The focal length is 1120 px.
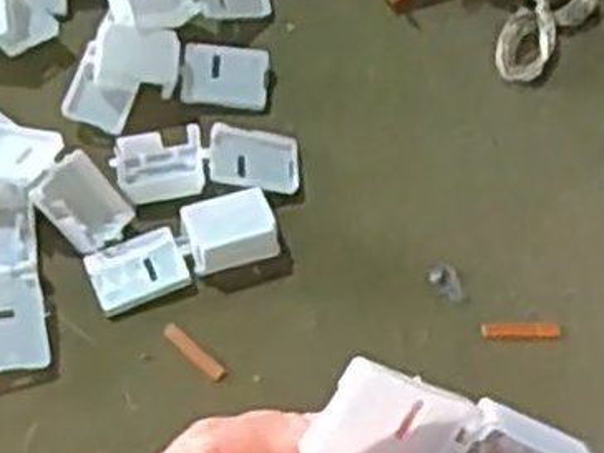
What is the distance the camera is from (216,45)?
359 millimetres

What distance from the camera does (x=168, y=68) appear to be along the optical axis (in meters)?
0.35

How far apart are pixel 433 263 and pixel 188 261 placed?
7.2cm

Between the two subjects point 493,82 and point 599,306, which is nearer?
point 599,306

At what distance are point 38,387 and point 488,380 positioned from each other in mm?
124

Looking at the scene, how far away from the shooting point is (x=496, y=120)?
35.9cm

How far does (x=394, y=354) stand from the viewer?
312mm

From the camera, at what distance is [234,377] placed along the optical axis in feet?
1.02

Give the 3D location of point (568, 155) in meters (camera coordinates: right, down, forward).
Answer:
(0.083, -0.022, 0.351)

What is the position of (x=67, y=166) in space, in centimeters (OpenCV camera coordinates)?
(-6.8, -1.7, 32.2)

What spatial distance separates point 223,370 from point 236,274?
0.03m

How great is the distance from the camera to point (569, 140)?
35.4 cm

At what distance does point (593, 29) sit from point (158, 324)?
0.18 meters

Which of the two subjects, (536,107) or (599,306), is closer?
(599,306)

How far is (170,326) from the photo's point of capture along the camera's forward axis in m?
0.32

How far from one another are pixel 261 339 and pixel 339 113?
0.272ft

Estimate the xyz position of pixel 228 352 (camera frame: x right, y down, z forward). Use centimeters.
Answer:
(-2.1, 3.5, 31.4)

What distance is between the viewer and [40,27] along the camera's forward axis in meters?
0.36

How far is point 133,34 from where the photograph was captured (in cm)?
34.4

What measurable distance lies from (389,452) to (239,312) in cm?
13.8
